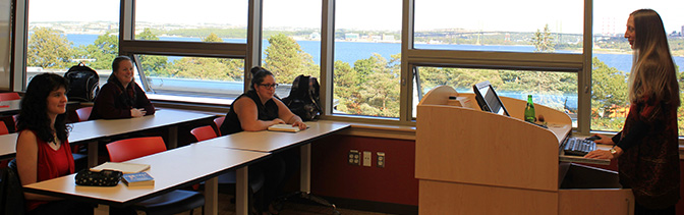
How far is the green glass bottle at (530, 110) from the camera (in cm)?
412.1
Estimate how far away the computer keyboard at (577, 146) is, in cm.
327.9
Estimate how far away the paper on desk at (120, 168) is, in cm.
303.5
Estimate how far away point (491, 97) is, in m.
3.92
